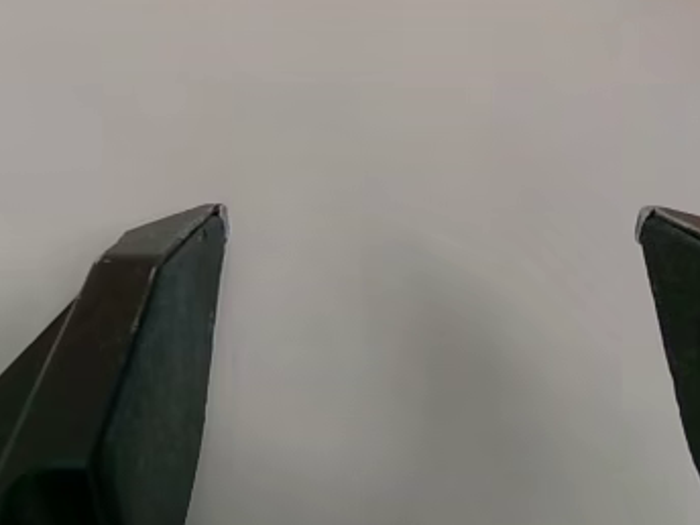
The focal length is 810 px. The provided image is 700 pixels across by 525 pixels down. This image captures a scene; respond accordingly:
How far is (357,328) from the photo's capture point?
0.374 feet

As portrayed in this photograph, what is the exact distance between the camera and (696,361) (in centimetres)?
8.7

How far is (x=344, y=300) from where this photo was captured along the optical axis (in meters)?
0.12

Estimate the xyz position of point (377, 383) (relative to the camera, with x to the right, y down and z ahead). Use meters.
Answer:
(0.004, 0.016, 0.111)

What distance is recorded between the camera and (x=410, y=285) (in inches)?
4.83

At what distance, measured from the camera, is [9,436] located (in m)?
0.06

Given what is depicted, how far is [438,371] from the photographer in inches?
4.56

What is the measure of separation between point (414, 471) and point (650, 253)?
0.04m

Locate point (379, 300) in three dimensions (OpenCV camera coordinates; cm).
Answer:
(0.4, 0.5, 11.9)

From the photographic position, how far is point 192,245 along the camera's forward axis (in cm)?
9.1

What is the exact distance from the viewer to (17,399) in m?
0.07

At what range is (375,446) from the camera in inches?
4.15

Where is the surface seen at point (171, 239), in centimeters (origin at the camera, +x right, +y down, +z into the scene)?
(-1.9, -0.3, 8.6)
